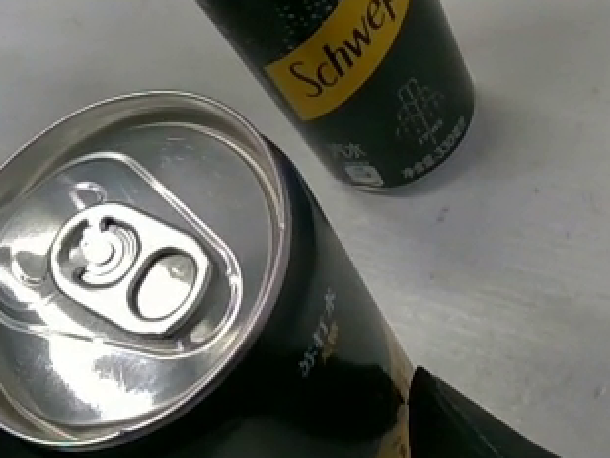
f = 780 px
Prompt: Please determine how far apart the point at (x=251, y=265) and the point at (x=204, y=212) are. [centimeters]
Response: about 1.1 cm

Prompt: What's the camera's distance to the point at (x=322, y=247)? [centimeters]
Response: about 10.2 cm

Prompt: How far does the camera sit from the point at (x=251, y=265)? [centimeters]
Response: about 9.4 cm

